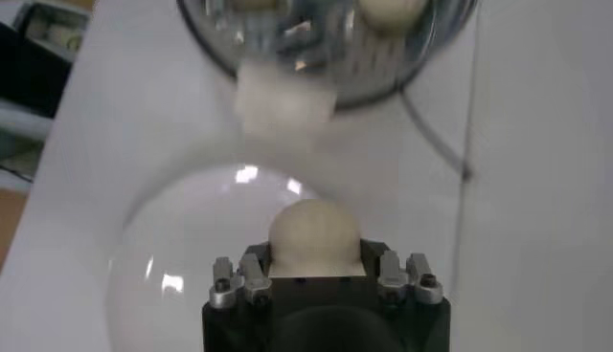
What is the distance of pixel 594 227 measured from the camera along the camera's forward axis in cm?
35.0

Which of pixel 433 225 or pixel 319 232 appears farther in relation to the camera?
pixel 433 225

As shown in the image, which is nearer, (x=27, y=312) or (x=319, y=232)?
(x=319, y=232)

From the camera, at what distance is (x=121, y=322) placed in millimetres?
386

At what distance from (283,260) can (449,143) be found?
401 millimetres

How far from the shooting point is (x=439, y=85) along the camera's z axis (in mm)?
526

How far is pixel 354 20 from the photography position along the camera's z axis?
1.117ft

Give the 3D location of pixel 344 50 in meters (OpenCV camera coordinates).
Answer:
(0.038, -0.142, 0.339)

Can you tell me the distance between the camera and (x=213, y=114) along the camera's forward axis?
454mm

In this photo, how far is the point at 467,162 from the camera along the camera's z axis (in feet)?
1.688

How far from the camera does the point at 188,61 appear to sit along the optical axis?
1.507 feet

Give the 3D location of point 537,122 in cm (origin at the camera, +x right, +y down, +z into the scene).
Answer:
(40.1, -10.3, 54.6)

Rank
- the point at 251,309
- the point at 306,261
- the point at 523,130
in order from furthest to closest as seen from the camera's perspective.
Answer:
the point at 523,130 → the point at 306,261 → the point at 251,309

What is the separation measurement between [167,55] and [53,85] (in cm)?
61.5

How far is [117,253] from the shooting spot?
386 millimetres

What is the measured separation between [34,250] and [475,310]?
24.28 inches

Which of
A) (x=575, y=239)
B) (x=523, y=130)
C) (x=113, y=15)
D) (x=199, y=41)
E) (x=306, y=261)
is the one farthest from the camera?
(x=523, y=130)

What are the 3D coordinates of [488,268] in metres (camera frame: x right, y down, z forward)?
(0.285, 0.137, 0.495)

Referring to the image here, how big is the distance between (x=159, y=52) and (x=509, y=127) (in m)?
0.574

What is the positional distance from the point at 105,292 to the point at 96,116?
0.764 feet

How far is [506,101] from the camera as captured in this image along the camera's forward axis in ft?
1.782

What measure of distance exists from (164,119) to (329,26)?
0.852ft

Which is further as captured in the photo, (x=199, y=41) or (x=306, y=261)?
(x=199, y=41)
